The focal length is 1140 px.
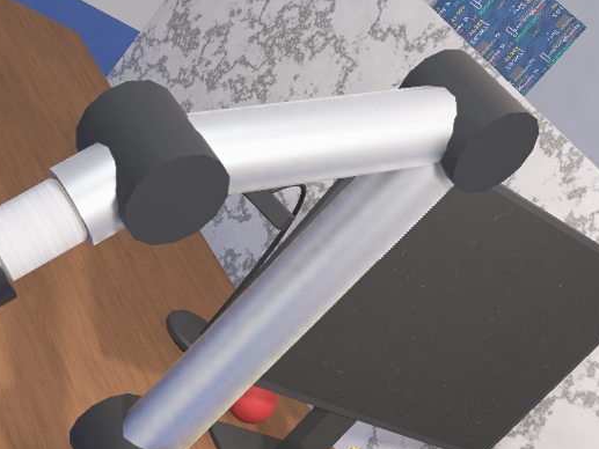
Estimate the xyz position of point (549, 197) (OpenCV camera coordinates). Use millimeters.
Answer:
(383, -42, 1786)

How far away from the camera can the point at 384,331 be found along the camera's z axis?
4.615 ft

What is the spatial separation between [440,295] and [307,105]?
0.558 meters

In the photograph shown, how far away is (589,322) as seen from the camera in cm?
157.7

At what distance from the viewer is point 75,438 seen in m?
1.087

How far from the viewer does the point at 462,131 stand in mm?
948

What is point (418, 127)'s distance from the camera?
36.99 inches

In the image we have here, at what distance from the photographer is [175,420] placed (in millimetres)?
1046

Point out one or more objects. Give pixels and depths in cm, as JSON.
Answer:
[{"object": "monitor", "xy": [437, 339], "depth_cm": 146.1}]

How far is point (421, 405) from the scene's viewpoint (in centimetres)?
154.0

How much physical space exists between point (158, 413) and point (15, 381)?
30.9cm

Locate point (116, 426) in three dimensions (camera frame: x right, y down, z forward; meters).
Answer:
(-0.173, 0.191, 1.069)

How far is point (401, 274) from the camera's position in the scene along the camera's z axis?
4.438 feet
